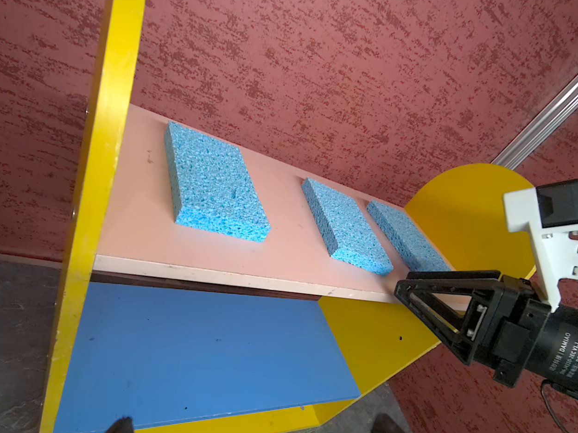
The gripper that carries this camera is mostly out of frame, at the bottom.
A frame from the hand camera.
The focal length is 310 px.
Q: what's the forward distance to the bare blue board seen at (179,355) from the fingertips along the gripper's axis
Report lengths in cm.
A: Something like 28 cm.
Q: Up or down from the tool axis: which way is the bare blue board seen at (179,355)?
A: It's down in the gripper's frame.
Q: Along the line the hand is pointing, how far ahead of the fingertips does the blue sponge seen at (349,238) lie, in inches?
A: Approx. 9 in.
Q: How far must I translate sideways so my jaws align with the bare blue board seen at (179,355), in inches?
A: Something like 4 in left.
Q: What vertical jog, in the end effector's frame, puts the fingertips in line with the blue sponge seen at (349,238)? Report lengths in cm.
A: It's 4 cm down in the gripper's frame.
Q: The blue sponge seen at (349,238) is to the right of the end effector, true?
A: Yes
